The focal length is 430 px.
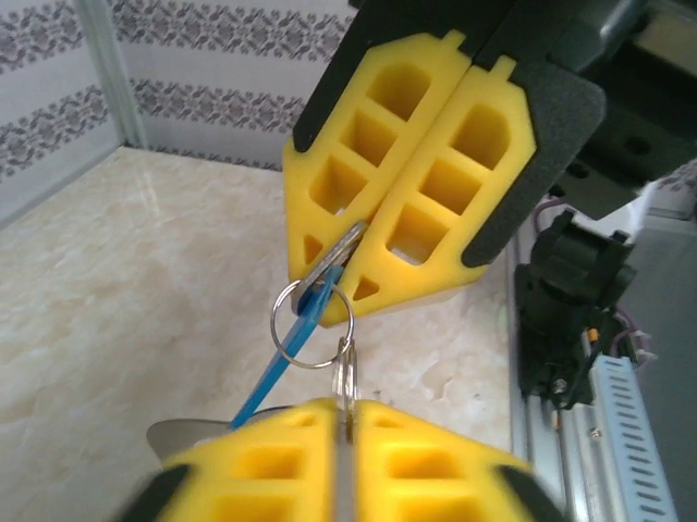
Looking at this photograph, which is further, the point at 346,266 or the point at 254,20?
the point at 254,20

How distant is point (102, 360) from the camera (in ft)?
1.471

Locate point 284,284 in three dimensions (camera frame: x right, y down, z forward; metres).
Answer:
(-0.071, 0.025, 0.542)

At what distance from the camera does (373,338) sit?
18.91 inches

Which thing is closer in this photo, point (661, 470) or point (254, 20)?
point (661, 470)

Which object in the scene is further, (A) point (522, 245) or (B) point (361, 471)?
(A) point (522, 245)

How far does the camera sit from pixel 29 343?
46.2cm

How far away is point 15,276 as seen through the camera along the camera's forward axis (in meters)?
0.540

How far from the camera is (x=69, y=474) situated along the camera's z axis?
0.361 metres

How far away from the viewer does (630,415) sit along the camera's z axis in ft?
1.358

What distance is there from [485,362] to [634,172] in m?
0.377

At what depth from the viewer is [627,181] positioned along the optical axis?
116 mm

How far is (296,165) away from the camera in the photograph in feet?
0.309

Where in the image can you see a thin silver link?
(342, 375)

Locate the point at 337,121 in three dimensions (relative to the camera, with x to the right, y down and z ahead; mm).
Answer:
(-1, -31, 91)

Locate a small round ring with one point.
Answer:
(276,327)

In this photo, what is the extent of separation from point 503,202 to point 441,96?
0.081ft

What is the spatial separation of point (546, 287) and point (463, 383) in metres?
0.130

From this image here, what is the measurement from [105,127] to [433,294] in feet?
2.994
